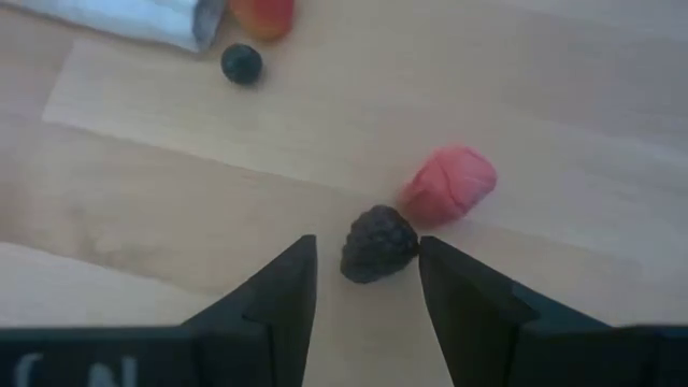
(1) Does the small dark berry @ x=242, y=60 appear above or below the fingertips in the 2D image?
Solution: above
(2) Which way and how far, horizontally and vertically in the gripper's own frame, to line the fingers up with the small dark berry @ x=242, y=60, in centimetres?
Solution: left by 4.8; up by 5.6
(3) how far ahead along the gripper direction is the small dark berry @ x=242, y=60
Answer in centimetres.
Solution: 4.7
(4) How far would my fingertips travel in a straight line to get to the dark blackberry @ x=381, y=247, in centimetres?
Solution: 0.5
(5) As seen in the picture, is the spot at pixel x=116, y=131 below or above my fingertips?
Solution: above
